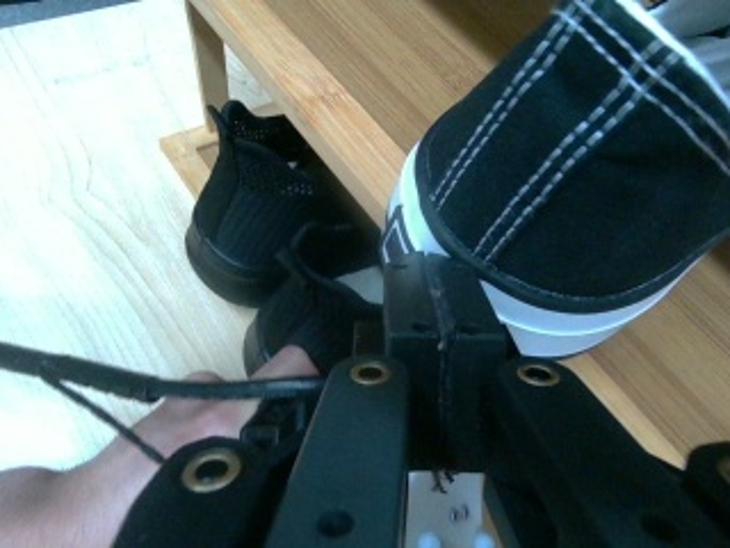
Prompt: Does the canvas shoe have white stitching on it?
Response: Yes, there are lines of white stitching on the canvas shoe.

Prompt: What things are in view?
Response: Shoes, a wooden rack, a gripper, a cable, a hand, the floor

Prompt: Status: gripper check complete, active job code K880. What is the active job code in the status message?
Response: The active job code is K880.

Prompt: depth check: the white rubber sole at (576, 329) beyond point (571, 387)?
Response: Yes

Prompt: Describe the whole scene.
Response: A black gripper is up against a black canvas shoe with white stitching, which sits on a light wooden rack. Two plain black shoes are on the left by the rack, above a pale wood-look floor. Part of a person's hand shows at the lower left, near a black cable.

